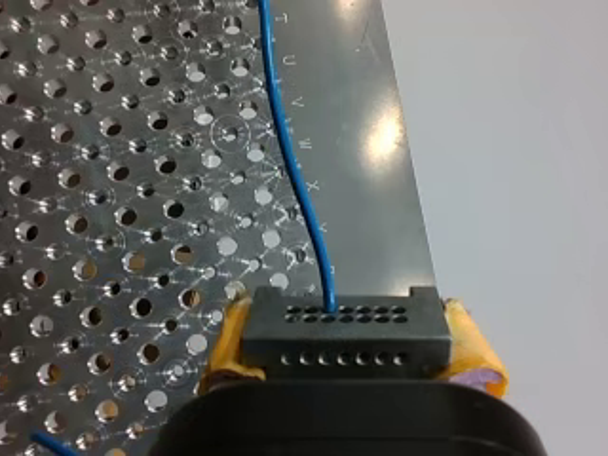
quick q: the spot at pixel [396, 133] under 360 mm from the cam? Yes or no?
Yes.
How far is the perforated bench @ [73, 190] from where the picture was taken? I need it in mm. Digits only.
252
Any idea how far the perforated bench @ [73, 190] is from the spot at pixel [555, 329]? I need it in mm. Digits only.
232
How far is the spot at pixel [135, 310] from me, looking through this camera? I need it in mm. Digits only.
249
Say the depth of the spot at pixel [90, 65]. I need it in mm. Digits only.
259
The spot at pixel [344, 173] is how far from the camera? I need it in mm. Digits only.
266
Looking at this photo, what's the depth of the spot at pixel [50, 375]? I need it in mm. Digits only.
243
